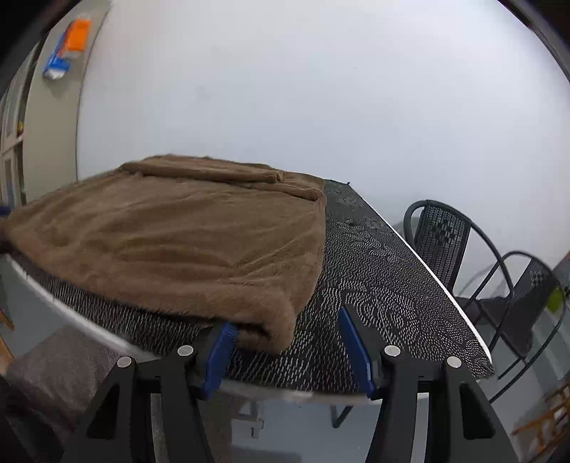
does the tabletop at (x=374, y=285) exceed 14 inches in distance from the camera nope
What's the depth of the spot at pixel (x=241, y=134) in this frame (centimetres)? roughly 72.9 centimetres
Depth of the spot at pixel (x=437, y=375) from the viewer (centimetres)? roughly 5.7 centimetres
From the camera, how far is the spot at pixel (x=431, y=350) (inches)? roughly 4.9 inches
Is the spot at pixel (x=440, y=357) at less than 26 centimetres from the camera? yep
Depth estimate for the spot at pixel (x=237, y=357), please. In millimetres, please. roughly 105 millimetres
